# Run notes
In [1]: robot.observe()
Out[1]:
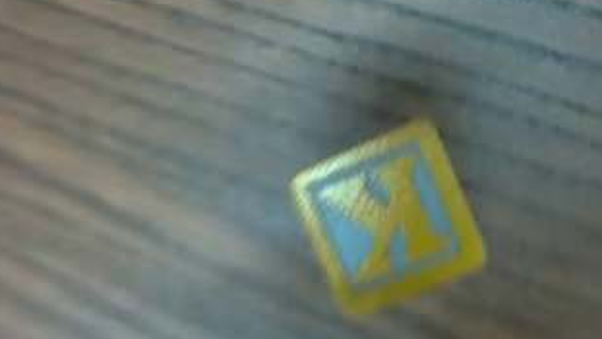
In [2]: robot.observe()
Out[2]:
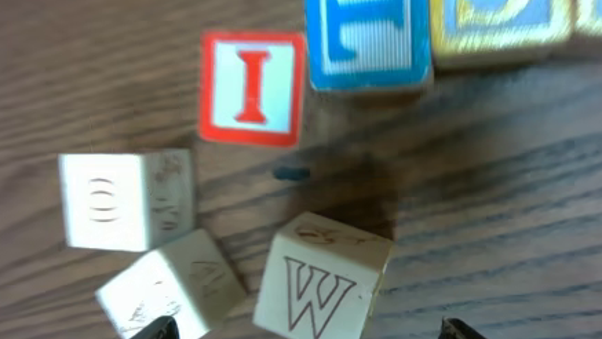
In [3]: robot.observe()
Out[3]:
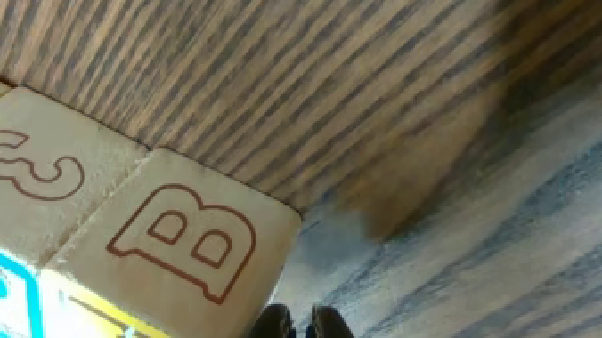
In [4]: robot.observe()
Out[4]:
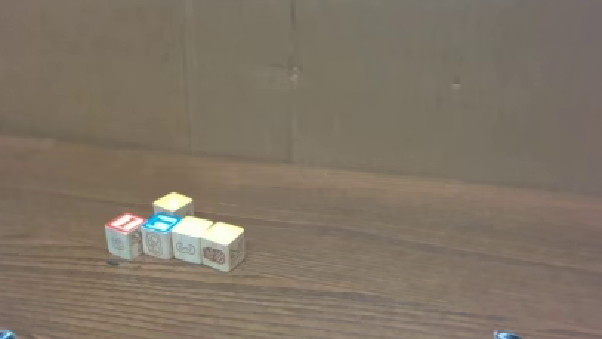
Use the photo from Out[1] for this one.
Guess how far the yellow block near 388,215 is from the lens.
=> About 143 millimetres
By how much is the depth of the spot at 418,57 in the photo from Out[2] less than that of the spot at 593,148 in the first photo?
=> 33 millimetres
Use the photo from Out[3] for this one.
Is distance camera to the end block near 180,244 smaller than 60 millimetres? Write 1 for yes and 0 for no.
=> 0
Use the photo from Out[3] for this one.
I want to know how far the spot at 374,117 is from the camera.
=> About 82 millimetres
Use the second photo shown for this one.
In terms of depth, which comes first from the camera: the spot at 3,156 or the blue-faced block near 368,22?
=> The blue-faced block near 368,22
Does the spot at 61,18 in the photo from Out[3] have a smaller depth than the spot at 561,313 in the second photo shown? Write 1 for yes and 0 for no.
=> 1
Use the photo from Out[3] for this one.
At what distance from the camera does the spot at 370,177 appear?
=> About 89 millimetres
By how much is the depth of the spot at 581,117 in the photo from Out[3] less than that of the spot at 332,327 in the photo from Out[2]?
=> 49 millimetres
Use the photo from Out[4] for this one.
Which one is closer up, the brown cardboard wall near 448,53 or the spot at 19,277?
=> The spot at 19,277
